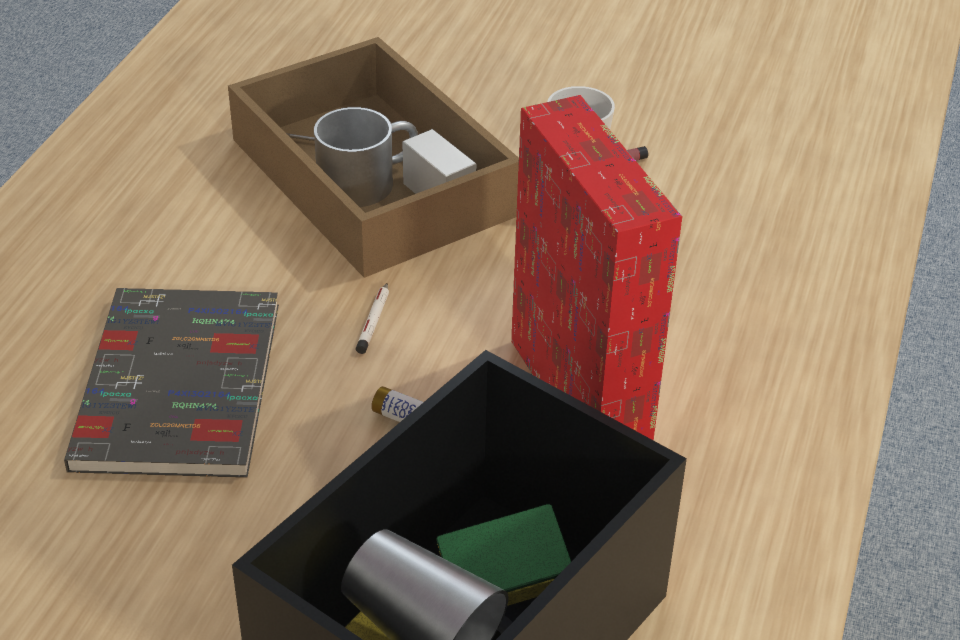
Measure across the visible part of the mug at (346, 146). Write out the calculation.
Real size ~ 9.7 cm
Opposite edges: (314, 131), (392, 168)
Size in pixels = sqrt((392 - 314)**2 + (168 - 131)**2) = 86 px
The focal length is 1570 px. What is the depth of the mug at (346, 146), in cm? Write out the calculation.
Distance = focal length * real size / size in pixels = 1570 * 9.7 / 86 = 177.1 cm
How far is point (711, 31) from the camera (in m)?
2.045
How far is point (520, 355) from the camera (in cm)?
156.8
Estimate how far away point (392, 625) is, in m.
1.153
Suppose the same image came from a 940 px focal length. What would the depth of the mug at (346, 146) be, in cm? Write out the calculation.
Distance = focal length * real size / size in pixels = 940 * 9.7 / 86 = 106.0 cm
